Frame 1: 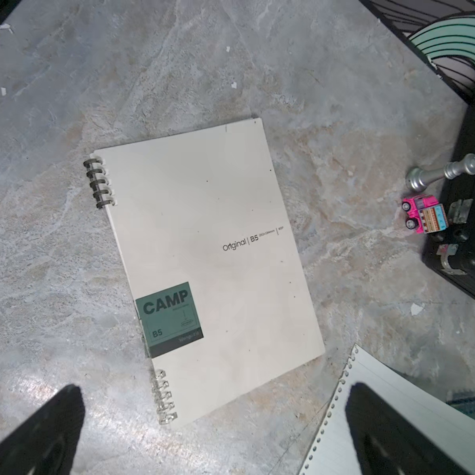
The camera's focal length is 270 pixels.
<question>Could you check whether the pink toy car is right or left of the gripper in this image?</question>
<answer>Right</answer>
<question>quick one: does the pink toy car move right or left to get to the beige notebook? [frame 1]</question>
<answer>Left</answer>
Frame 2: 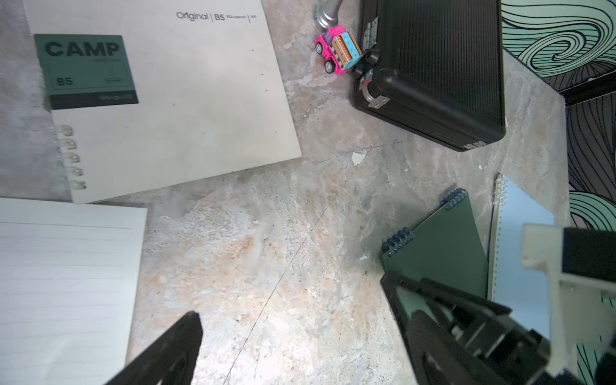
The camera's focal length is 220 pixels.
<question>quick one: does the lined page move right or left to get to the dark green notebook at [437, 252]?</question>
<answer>Right</answer>
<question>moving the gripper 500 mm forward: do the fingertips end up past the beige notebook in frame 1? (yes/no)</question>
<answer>Yes</answer>
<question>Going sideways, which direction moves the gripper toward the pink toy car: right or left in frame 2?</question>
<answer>Right</answer>
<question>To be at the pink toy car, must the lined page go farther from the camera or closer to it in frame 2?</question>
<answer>Farther</answer>
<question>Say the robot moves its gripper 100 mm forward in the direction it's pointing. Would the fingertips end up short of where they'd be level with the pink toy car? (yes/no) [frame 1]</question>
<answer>Yes</answer>
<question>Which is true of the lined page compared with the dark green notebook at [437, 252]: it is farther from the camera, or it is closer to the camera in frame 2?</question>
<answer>Closer</answer>
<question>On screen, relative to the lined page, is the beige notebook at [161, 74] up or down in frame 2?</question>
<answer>Up</answer>
